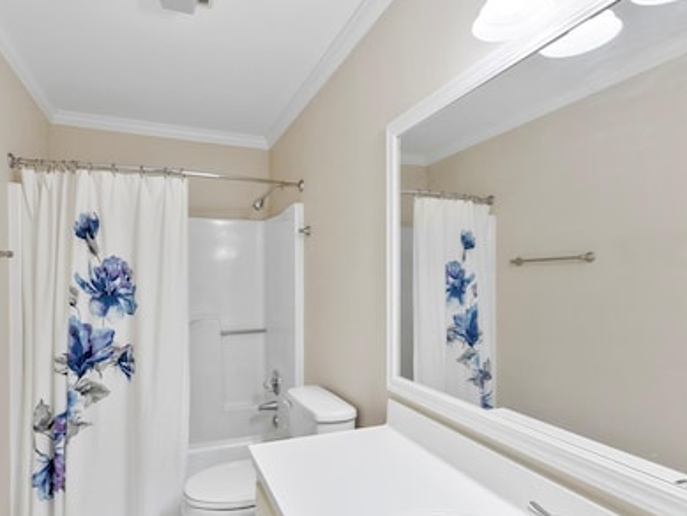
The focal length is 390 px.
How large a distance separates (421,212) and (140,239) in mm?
1394

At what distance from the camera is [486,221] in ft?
3.60

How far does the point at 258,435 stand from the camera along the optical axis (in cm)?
255

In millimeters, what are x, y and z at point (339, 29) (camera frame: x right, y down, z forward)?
(-39, -936, 1694)

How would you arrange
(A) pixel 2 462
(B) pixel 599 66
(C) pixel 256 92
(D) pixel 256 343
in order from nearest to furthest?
(B) pixel 599 66, (A) pixel 2 462, (C) pixel 256 92, (D) pixel 256 343

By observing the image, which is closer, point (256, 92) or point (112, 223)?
point (112, 223)

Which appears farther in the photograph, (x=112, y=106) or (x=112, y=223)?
(x=112, y=106)

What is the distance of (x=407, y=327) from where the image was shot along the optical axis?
1.33m

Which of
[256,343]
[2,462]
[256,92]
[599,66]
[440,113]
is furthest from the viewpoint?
[256,343]

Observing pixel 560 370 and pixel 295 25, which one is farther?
pixel 295 25

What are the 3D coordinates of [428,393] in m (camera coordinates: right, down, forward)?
(0.24, 0.41, 1.18)

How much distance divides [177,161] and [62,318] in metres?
1.35

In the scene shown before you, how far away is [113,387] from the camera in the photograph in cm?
172

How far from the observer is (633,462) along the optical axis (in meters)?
0.73

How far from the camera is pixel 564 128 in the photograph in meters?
0.92

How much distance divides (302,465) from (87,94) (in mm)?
2243

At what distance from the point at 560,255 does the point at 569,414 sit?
0.34 m

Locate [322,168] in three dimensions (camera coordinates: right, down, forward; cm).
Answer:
(-13, -43, 194)

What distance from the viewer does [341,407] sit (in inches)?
59.2

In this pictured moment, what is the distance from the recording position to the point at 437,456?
1102 millimetres

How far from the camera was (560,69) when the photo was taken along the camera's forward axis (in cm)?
93

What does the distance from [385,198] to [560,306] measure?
0.67 m

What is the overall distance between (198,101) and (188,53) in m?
0.47
